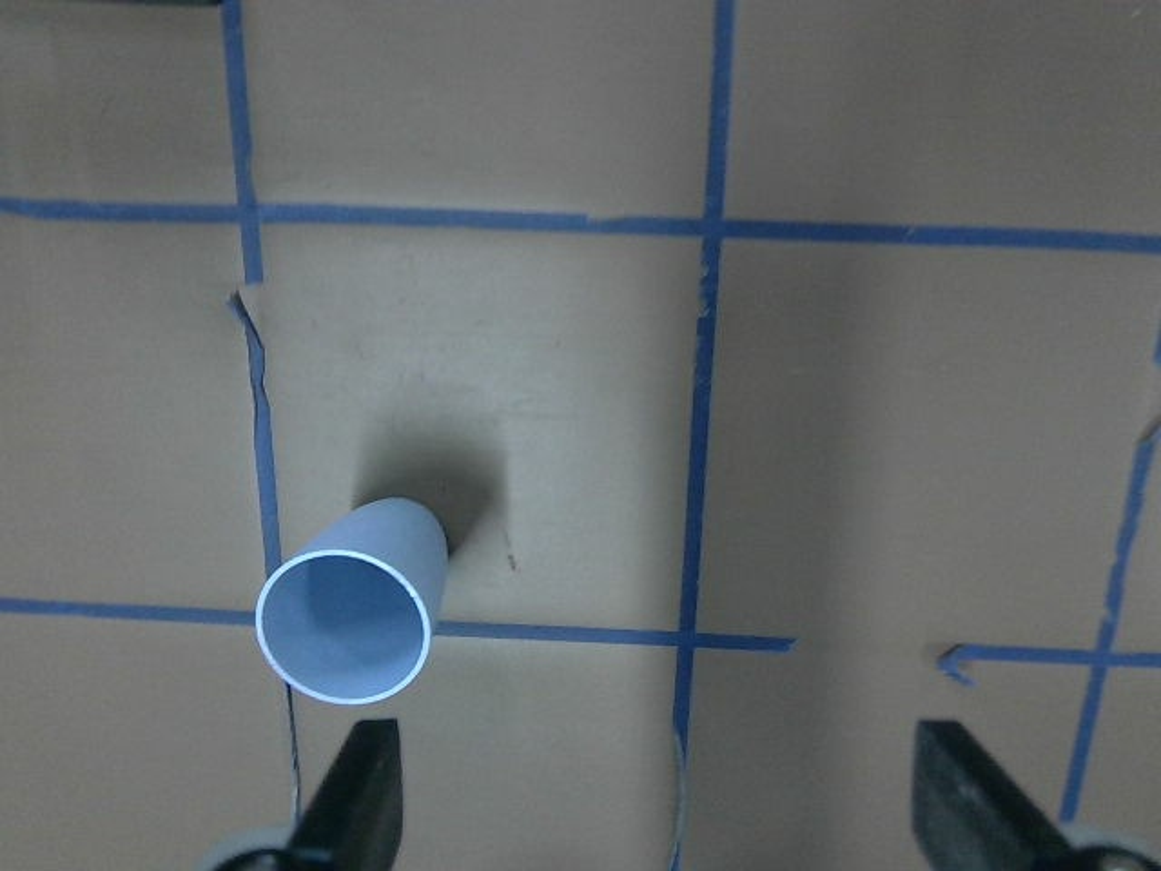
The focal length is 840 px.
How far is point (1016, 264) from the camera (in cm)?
43.3
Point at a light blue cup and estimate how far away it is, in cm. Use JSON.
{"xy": [349, 612], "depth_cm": 45.1}
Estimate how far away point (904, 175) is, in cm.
42.3
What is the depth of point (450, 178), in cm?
43.0
